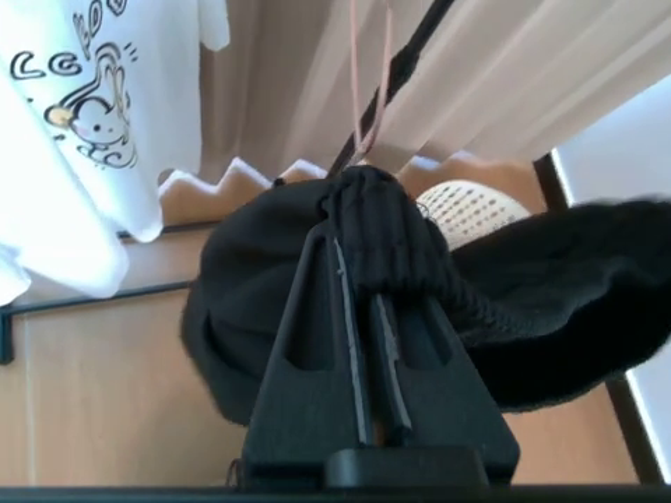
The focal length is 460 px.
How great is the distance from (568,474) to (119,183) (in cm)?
145.2

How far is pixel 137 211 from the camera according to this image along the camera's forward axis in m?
0.79

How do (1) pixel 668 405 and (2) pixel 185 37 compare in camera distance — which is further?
(1) pixel 668 405

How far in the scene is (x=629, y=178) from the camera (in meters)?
1.35

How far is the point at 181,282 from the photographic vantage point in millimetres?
1230

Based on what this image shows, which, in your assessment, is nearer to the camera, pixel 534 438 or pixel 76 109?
pixel 76 109

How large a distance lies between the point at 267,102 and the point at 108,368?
0.76 meters

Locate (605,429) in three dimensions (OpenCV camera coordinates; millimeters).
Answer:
(846, 559, 1456)

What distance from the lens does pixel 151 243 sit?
1242 millimetres

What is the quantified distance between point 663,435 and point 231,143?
1451 mm

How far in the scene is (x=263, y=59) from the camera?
2.988ft

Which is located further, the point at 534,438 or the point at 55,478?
the point at 534,438

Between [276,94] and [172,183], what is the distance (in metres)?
0.49

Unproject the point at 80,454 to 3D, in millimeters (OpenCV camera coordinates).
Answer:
(-596, 475, 1038)

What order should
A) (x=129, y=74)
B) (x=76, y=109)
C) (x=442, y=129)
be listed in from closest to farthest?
(x=76, y=109) < (x=129, y=74) < (x=442, y=129)

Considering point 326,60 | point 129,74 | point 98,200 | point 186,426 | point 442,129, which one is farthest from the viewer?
point 442,129

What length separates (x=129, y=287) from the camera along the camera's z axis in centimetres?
118.9

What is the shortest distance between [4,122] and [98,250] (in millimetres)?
330

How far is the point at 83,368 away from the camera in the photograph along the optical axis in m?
1.10

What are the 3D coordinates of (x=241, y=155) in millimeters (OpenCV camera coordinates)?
(-271, -275, 1305)

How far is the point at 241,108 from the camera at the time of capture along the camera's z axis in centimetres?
107.4

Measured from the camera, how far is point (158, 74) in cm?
65.4

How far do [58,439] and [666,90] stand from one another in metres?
1.75
